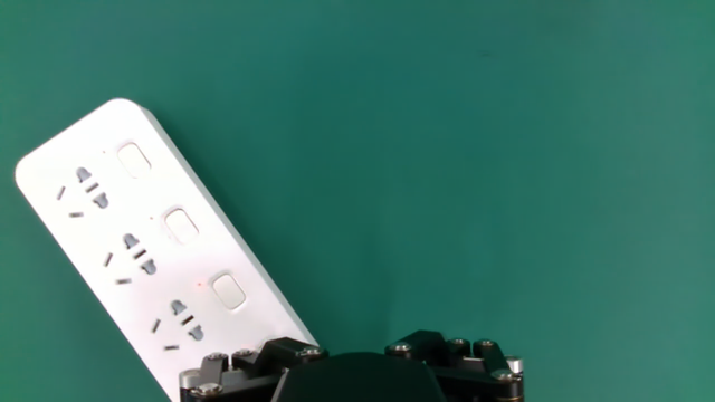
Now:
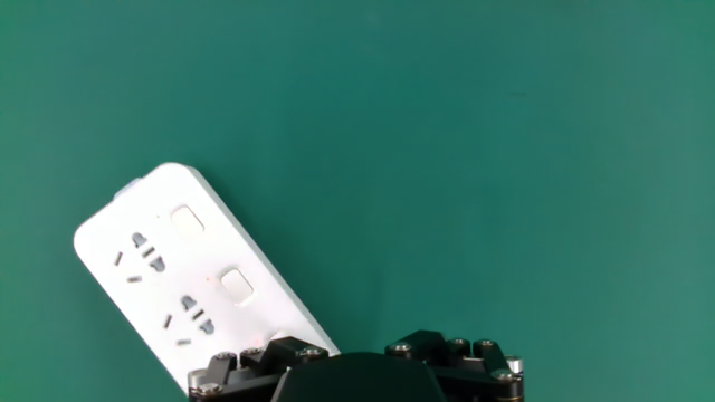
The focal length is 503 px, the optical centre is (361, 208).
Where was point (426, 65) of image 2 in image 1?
[388, 17]
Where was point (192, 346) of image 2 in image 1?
[134, 287]
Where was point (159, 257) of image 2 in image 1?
[103, 193]
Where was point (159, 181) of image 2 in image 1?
[105, 116]
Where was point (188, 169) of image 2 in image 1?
[138, 107]
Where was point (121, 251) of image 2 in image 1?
[64, 186]
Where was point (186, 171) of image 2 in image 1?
[136, 108]
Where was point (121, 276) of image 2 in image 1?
[63, 211]
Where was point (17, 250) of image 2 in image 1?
out of view
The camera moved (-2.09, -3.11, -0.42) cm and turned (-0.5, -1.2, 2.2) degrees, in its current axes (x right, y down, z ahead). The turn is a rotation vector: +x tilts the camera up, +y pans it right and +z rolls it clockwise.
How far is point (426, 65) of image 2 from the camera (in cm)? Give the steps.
Same point in image 1: (388, 17)
Lens distortion: small
Corrected for the turn = (388, 17) rotated by (0.5, 1.2, -2.2) degrees = (391, 11)
Parallax in y = 11 - 65 = -54 px
Pixels from centre = 11 - 208 = -197 px
Depth = (focal length × move down - pixels from centre × move ahead) / parallax = (503 × (-3.11) - (-197) × (-0.42)) / (-54) = (-1564.33 - 82.74) / (-54) = -1647.07 / (-54) = 30.5 cm
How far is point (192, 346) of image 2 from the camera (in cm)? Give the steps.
Same point in image 1: (134, 287)
Lens distortion: small
Corrected for the turn = (134, 287) rotated by (0.5, 1.2, -2.2) degrees = (150, 290)
Parallax in y = 290 - 346 = -56 px
Pixels from centre = 290 - 208 = 82 px
Depth = (focal length × move down - pixels from centre × move ahead) / parallax = (503 × (-3.11) - 82 × (-0.42)) / (-56) = (-1564.33 - (-34.44)) / (-56) = -1529.89 / (-56) = 27.3 cm
